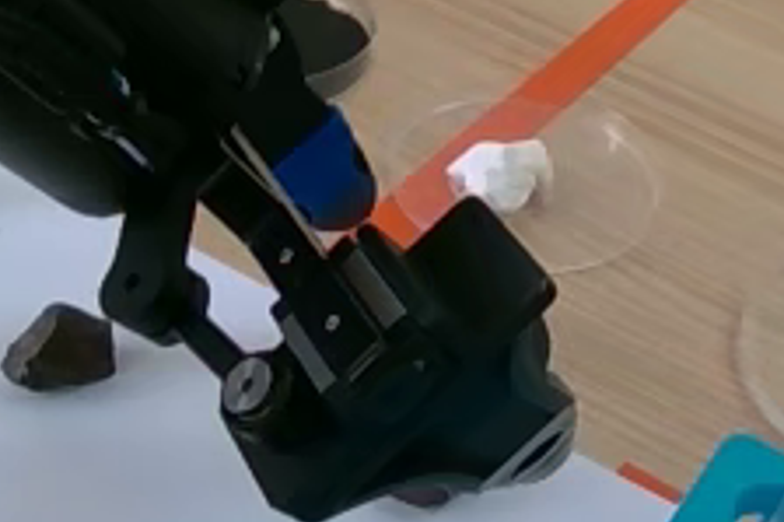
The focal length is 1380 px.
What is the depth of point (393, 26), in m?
0.52
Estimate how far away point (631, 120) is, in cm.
50.7
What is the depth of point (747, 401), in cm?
41.7
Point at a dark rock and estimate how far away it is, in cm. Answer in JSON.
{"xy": [68, 348], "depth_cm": 36.4}
